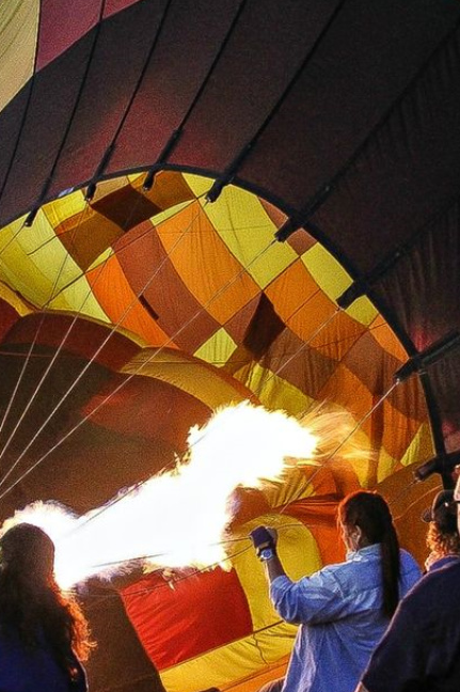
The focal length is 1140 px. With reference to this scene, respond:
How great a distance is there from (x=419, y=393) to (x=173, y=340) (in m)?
1.55

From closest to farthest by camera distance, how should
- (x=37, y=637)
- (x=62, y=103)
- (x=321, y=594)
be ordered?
(x=37, y=637), (x=321, y=594), (x=62, y=103)

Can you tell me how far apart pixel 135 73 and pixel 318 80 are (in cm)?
65

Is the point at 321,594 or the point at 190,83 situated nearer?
the point at 321,594

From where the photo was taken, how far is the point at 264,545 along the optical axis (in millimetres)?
2894

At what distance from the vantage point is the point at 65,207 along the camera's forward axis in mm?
5633

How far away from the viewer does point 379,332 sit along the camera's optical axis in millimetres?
5258

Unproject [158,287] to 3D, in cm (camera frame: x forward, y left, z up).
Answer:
(623, 39, 31)

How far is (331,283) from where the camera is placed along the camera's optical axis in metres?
5.78

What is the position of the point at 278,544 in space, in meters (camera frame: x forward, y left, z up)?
(4.88, -0.21, -0.85)

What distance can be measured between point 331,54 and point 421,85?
1.06ft

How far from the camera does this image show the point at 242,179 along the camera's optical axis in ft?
11.5

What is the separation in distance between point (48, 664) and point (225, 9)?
227 centimetres

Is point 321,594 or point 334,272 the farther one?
point 334,272

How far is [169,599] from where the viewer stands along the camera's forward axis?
4.68 meters

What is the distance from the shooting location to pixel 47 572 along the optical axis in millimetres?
2189

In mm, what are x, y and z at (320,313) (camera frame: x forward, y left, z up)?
(5882, -458, 162)

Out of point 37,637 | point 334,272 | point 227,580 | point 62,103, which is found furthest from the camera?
point 334,272

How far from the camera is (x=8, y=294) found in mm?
6098

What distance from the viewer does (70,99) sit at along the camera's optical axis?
3.84m

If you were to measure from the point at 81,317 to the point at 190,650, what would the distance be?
7.26 ft

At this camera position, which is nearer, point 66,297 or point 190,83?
point 190,83

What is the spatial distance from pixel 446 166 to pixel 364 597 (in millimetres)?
1192
